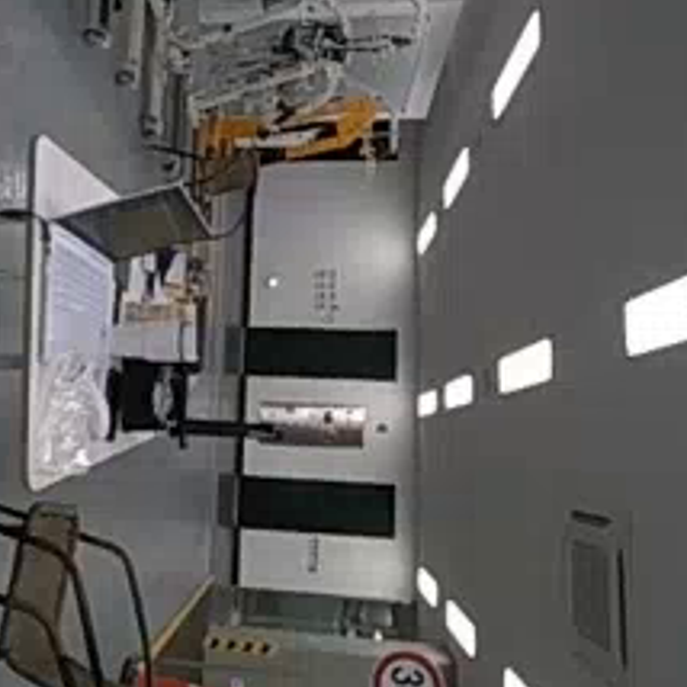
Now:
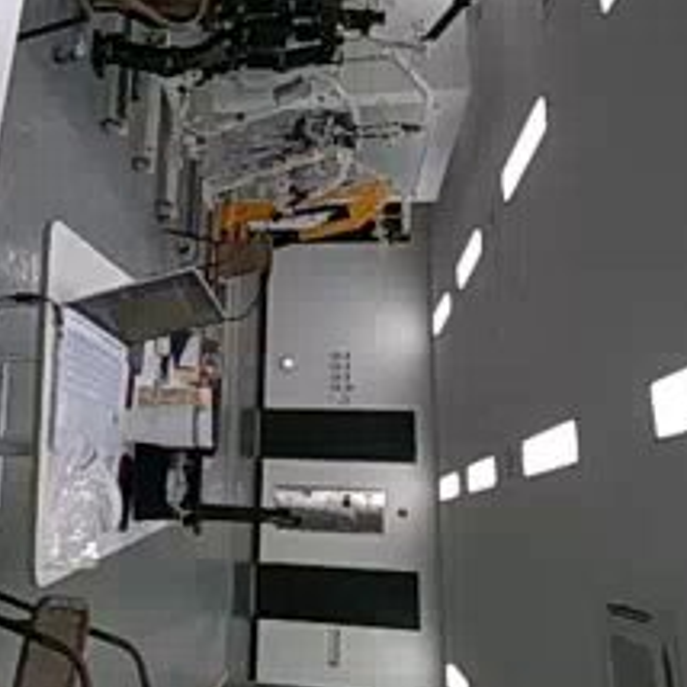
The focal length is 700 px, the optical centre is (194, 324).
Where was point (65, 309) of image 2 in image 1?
[52, 226]
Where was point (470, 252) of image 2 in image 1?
[458, 170]
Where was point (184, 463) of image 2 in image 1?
[171, 377]
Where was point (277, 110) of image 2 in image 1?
[265, 21]
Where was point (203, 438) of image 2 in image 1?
[189, 353]
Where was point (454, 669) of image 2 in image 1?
[425, 573]
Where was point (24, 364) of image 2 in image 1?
[12, 280]
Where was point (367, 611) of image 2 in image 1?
[344, 521]
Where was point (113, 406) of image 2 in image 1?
[101, 321]
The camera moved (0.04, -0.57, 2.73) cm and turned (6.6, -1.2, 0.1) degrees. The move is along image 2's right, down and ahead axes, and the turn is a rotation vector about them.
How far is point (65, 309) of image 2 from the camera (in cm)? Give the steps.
Match in image 1: (52, 226)
Lens distortion: small
Without the rotation = (52, 226) rotated by (-6.6, 1.2, -0.1) degrees = (68, 308)
Shift in x = 68 - 65 = 3 px, too small to triangulate
Depth by eye ~ 117.3 cm
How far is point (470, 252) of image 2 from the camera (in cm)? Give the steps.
Match in image 1: (458, 170)
Lens distortion: small
Without the rotation = (458, 170) rotated by (-6.6, 1.2, -0.1) degrees = (470, 251)
Shift in y = 251 - 252 = -1 px, too small to triangulate
Depth by eye ~ 769.1 cm
